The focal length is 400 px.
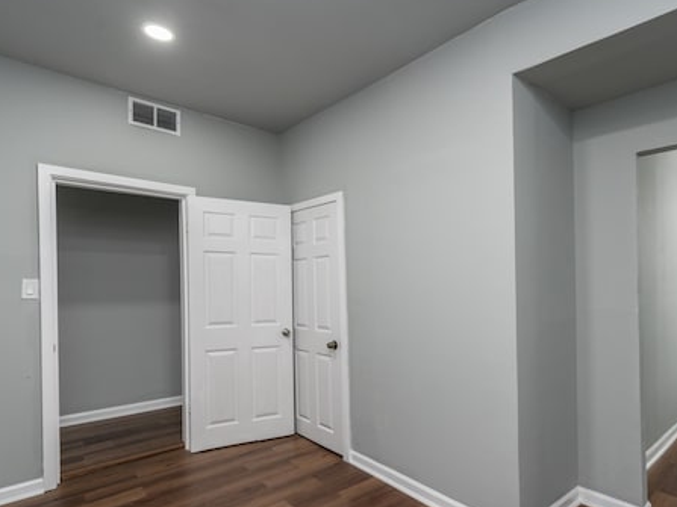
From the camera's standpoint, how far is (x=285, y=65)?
2.84 metres

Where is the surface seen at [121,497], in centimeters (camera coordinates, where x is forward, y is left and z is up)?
(268, 143, -163)

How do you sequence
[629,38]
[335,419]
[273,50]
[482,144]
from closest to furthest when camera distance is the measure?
[629,38], [482,144], [273,50], [335,419]

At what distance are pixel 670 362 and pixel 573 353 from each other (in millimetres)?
1503

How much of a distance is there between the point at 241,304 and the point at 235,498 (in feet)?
5.05

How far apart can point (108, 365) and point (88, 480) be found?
5.79 feet

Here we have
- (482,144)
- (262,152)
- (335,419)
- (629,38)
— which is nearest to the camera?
(629,38)

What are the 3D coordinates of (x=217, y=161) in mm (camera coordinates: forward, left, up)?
(3699, 1056, 807)

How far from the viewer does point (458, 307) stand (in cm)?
232

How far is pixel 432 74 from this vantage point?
8.41ft

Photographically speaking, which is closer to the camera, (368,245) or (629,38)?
(629,38)

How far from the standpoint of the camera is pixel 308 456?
3.18 m

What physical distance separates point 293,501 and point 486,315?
5.69 feet

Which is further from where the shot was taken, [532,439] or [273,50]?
[273,50]

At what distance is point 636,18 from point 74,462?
4.62 m

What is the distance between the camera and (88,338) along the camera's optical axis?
174 inches

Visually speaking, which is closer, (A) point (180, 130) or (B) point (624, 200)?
(B) point (624, 200)

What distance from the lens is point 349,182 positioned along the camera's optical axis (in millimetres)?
3220

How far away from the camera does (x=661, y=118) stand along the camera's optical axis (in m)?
2.14

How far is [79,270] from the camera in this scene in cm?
443

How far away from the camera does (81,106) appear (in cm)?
313

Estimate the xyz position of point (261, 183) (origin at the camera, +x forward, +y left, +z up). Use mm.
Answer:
(3954, 722, 657)

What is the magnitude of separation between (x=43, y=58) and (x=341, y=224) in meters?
2.26
